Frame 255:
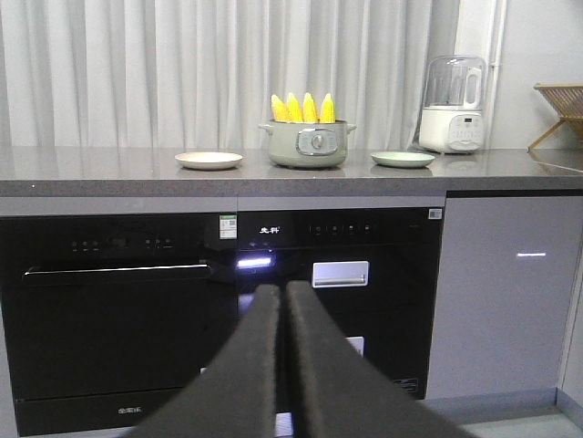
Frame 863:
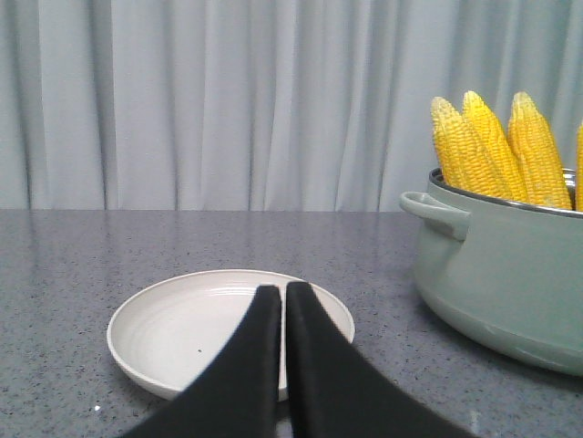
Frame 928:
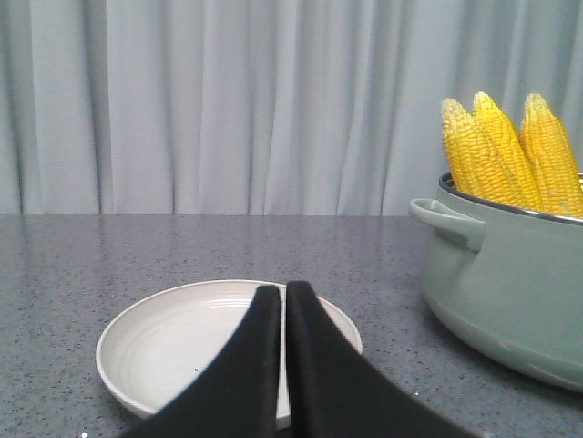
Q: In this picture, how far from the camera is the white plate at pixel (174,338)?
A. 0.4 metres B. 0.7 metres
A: A
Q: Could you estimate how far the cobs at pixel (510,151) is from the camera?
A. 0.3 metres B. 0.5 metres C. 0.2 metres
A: B
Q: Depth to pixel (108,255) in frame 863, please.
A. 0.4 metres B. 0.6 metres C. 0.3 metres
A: B
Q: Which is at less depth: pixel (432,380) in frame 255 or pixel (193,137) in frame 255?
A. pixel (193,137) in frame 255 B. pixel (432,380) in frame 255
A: B
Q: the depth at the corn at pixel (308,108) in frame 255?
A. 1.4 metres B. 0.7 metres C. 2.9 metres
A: A
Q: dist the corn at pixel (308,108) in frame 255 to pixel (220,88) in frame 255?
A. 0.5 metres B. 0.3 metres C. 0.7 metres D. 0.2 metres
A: A
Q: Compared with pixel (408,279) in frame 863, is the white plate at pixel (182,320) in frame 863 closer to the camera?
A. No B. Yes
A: B
